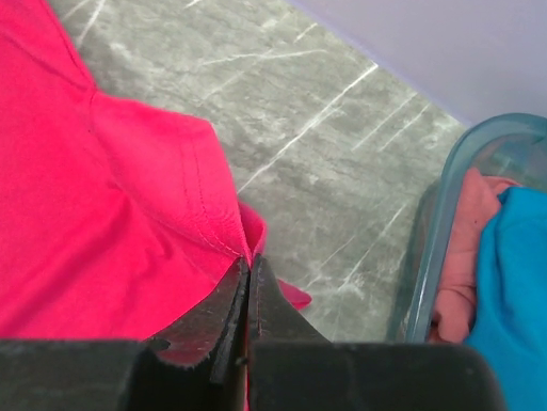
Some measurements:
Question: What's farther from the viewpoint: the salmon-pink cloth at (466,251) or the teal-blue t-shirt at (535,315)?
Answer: The salmon-pink cloth

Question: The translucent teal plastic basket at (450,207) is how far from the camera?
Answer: About 295 mm

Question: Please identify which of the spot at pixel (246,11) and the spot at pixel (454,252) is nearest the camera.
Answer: The spot at pixel (454,252)

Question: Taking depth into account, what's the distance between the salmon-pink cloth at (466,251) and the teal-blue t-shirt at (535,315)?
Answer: About 63 mm

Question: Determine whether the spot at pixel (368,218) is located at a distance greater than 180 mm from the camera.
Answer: Yes

